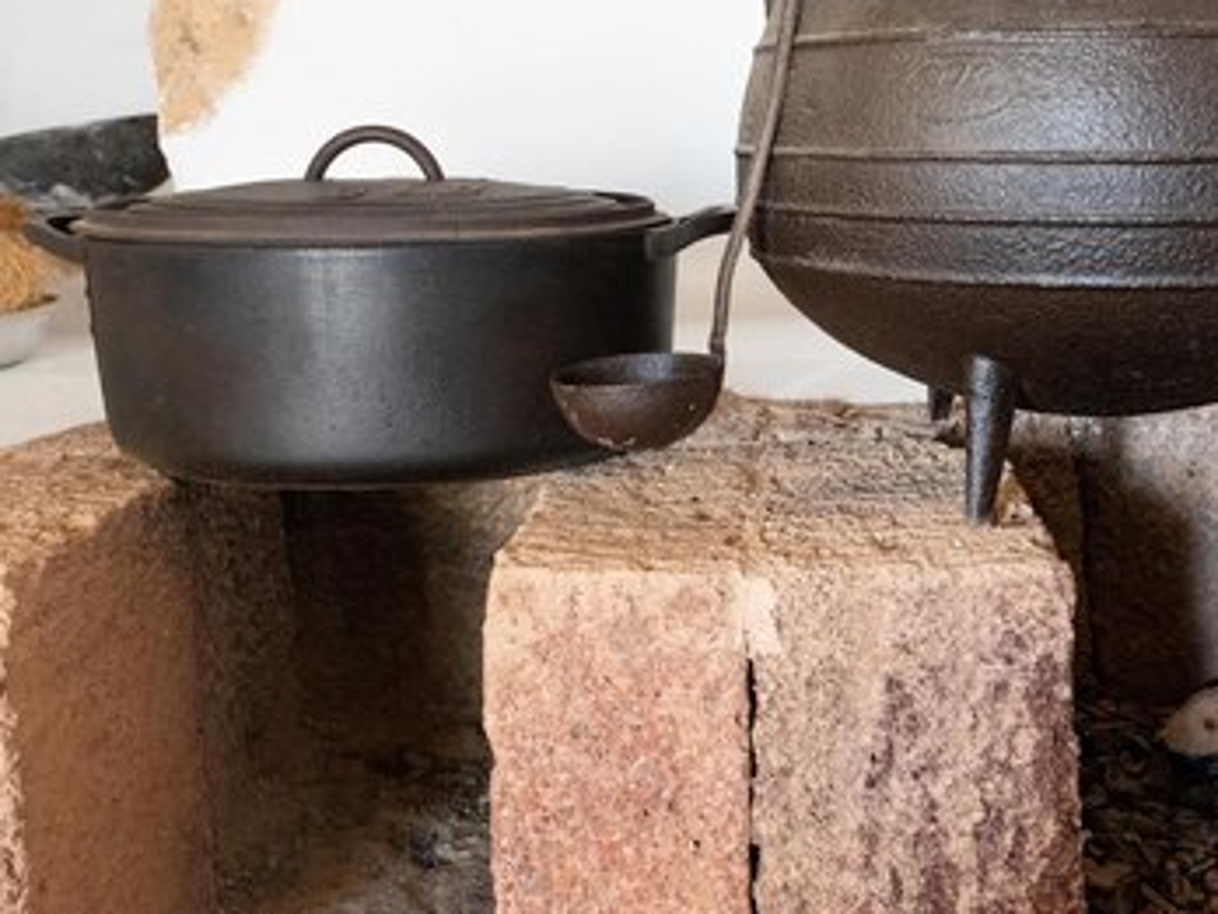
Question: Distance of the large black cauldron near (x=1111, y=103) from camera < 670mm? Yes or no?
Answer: No.

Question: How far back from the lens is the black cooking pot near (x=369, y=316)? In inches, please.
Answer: Estimated at 43.4in.

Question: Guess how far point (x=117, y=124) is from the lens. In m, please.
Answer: Depth: 1.938m.

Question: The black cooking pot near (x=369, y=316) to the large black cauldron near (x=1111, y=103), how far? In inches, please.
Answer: Around 14.4in.

